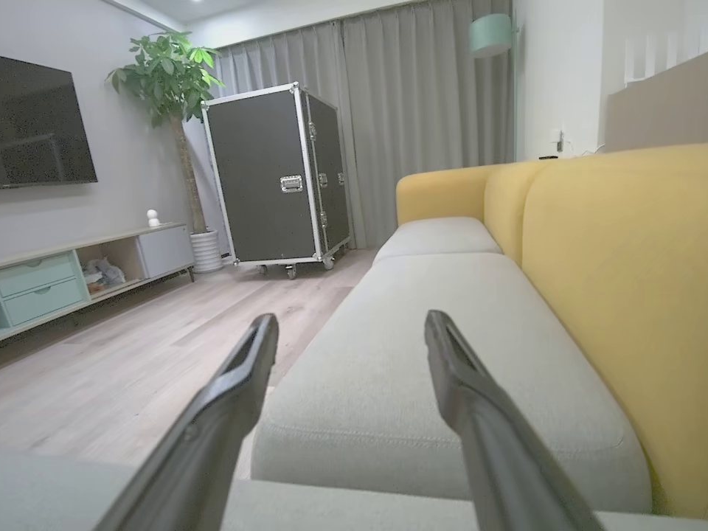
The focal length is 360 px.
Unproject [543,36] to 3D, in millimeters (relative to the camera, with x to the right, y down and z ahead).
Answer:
(1094, -1324, 2184)

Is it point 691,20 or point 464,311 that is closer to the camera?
point 464,311

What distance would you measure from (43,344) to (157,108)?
6.716 ft

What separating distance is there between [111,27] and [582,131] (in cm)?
331.2

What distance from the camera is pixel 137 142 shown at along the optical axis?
9.640 ft

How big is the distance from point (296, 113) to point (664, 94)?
1.93 meters

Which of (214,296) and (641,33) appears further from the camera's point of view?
(214,296)

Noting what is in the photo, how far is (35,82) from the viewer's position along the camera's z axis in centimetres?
213.0

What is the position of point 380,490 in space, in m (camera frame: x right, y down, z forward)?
(0.036, 0.302, 0.464)

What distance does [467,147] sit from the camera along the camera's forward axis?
3296mm

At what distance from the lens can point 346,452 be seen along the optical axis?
0.49m

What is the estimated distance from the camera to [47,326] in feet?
7.23

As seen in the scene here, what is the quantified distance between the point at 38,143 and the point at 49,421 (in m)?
1.78

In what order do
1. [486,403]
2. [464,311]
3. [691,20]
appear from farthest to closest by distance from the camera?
[691,20] > [464,311] > [486,403]

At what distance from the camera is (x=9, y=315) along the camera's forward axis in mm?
1673

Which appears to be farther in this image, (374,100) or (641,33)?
(374,100)

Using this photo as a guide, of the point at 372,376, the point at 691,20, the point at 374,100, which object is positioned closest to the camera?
the point at 372,376

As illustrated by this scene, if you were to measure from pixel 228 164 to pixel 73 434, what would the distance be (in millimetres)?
1959

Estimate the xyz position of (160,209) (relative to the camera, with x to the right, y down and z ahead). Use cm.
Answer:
(-166.0, -47.7, 311.2)

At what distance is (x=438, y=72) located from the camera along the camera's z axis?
126.74 inches

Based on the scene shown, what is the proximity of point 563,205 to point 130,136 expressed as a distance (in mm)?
3128

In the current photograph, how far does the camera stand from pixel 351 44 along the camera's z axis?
331.8 centimetres

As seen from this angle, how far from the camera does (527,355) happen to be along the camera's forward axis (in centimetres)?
61.7
